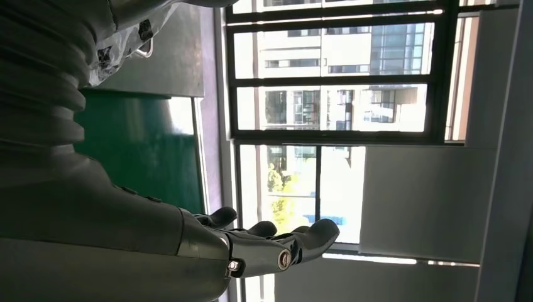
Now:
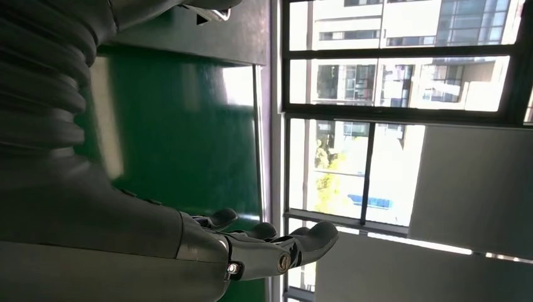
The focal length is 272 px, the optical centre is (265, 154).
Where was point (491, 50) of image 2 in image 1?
[413, 79]
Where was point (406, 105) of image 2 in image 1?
[350, 126]
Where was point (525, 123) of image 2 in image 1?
[446, 140]
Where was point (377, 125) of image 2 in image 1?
[324, 147]
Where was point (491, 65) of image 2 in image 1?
[415, 90]
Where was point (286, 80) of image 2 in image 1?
[234, 107]
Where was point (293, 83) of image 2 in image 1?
[240, 110]
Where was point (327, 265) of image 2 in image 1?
[284, 288]
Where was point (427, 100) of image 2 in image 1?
[367, 122]
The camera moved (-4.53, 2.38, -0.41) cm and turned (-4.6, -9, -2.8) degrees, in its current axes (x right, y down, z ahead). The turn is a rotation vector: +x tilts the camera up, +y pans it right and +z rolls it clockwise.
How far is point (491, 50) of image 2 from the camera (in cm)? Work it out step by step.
In image 1: (413, 79)
Lens distortion: small
Corrected for the turn = (413, 79) rotated by (4.6, 9, 2.8) degrees = (484, 55)
Parallax in x = 484 - 491 = -7 px, too small to triangulate
Depth: about 166.3 cm
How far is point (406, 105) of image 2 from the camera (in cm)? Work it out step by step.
In image 1: (350, 126)
Lens distortion: small
Corrected for the turn = (350, 126) rotated by (4.6, 9, 2.8) degrees = (403, 107)
Parallax in x = 403 - 406 = -3 px, too small to triangulate
Depth: about 194.6 cm
